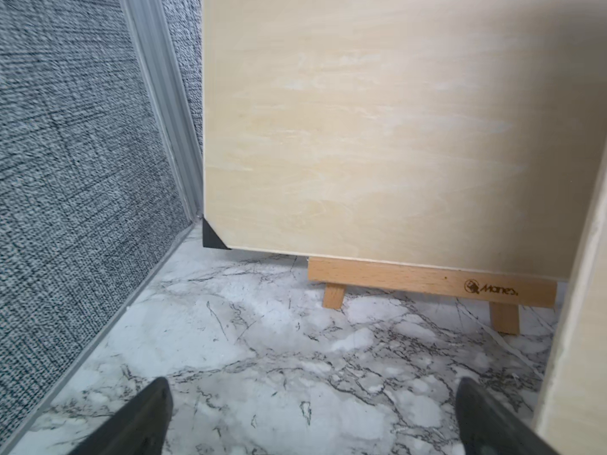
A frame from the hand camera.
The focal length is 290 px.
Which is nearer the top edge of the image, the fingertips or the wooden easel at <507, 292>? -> The wooden easel at <507, 292> is nearer the top of the image than the fingertips.
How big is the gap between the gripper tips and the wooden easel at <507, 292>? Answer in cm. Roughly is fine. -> Around 20cm to the wooden easel at <507, 292>.
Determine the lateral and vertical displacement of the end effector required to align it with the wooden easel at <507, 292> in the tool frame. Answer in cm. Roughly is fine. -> Move the gripper 15cm to the right and 5cm down.
